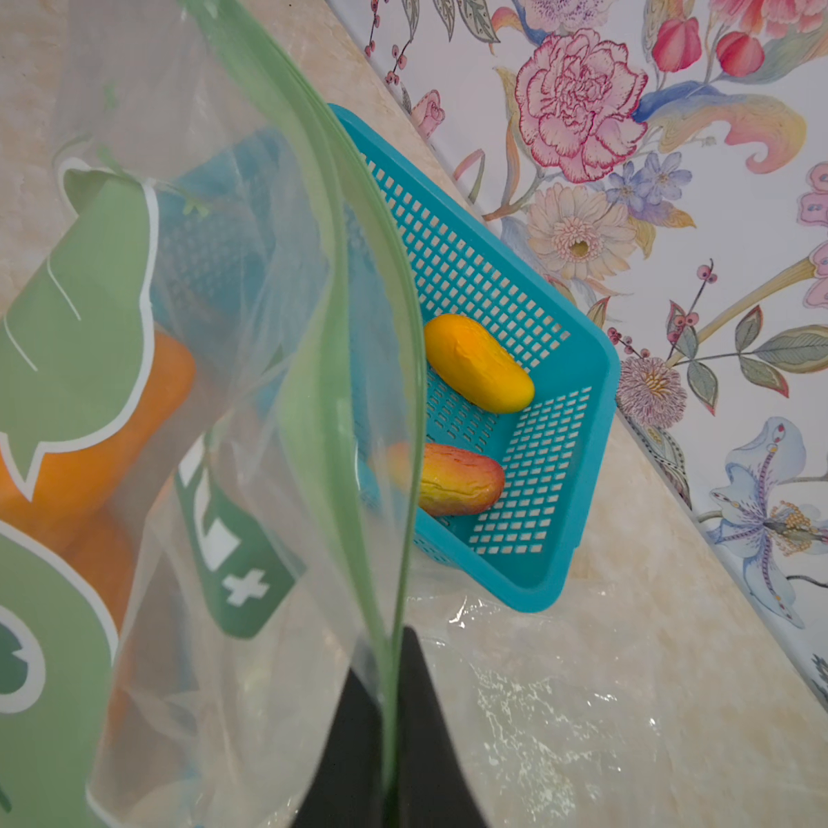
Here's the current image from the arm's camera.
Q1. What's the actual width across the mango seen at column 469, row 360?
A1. Something like 5.8 centimetres.

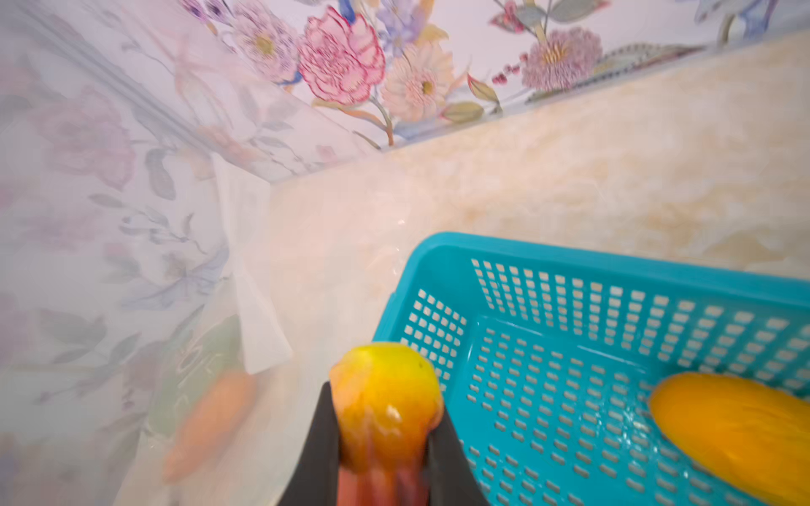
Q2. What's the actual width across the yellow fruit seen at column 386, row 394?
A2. Something like 2.8 centimetres.

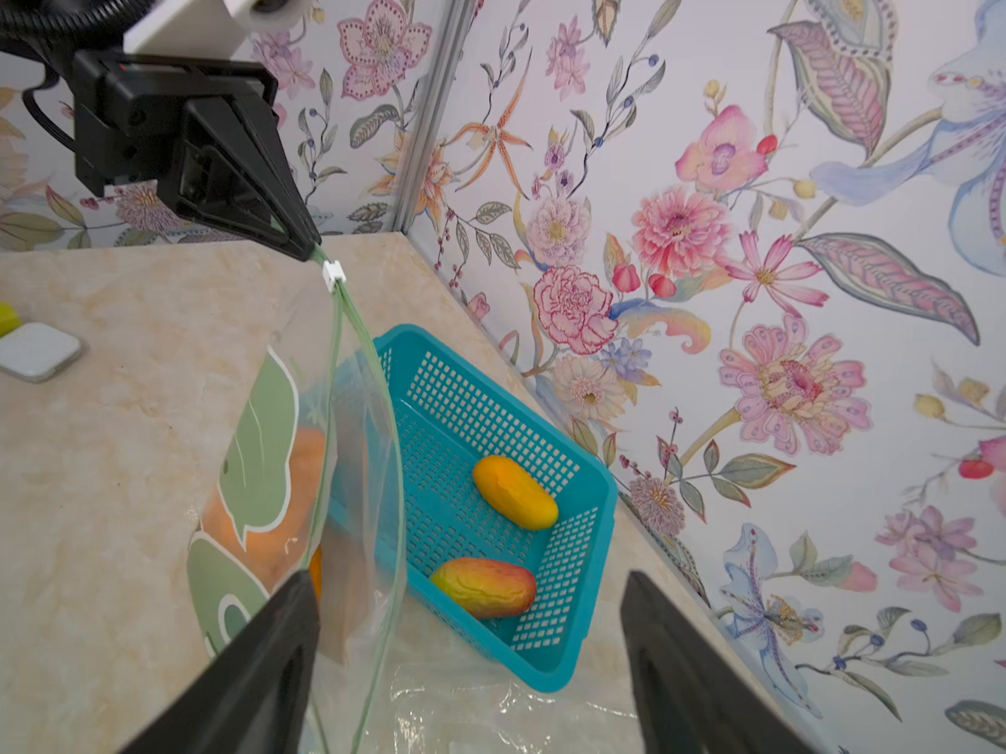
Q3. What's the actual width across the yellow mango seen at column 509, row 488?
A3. Something like 5.9 centimetres.

